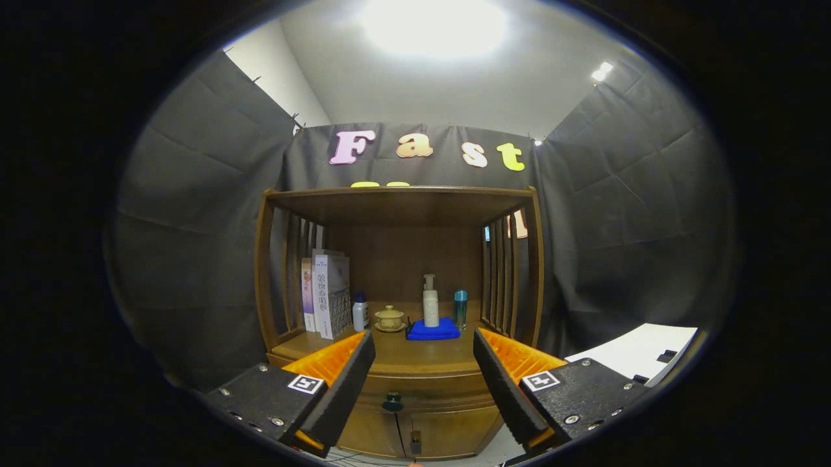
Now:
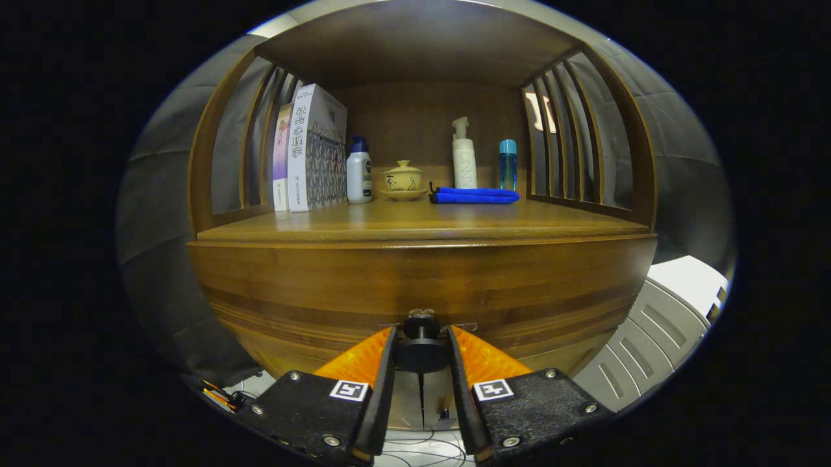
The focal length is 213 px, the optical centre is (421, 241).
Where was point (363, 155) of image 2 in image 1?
[363, 305]
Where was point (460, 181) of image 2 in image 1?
[427, 319]
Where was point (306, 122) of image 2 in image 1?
[327, 288]
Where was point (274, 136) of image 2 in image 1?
[301, 282]
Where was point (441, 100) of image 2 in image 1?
[418, 247]
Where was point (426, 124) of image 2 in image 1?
[406, 269]
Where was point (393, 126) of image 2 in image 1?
[382, 269]
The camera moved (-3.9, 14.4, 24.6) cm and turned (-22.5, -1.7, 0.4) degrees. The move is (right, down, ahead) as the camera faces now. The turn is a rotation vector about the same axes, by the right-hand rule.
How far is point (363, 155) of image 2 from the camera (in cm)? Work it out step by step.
In image 1: (363, 305)
Lens distortion: too large to triangulate
Depth ≈ 33.1 cm
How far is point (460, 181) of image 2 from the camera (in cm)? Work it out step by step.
In image 1: (427, 319)
Lens distortion: too large to triangulate
Depth ≈ 38.2 cm
